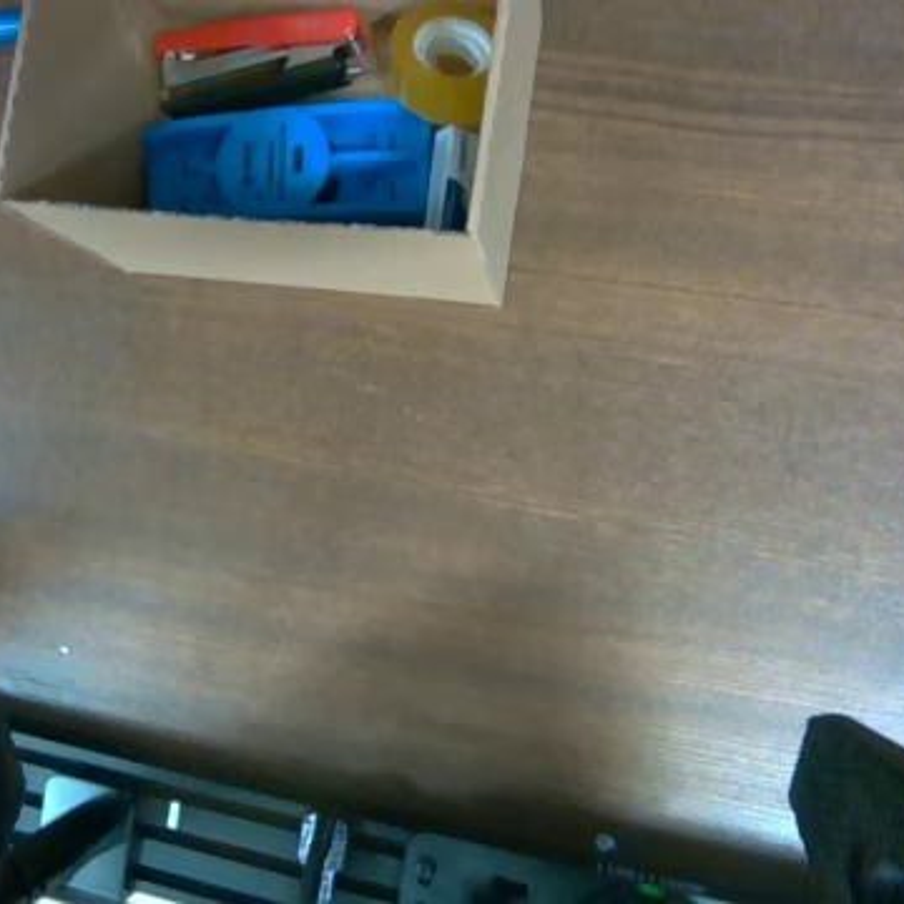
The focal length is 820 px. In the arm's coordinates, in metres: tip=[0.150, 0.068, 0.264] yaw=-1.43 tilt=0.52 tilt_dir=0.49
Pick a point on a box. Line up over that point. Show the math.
Box: pixel (84, 79)
Going straight down, the gripper lands at: (530, 561)
Error right in the picture ≈ -0.193 m
Error up in the picture ≈ 0.212 m
Picture right, in the arm's axes = (cos(yaw), sin(yaw)) = (cos(-1.43), sin(-1.43)) = (0.140, -0.990)
Picture up, in the arm's axes = (-sin(yaw), cos(yaw)) = (0.990, 0.140)
Move = error right × picture right + error up × picture up = -0.193 × (0.140, -0.990) + 0.212 × (0.990, 0.140) = (0.183, 0.221) m
New position = tip + move = (0.150, 0.068) + (0.183, 0.221) = (0.333, 0.289) m
Length of the move = √(0.183² + 0.221²) = 0.287 m
Lined up to begin with (within 0.02 m)? 0.287 ≥ 0.02, so no
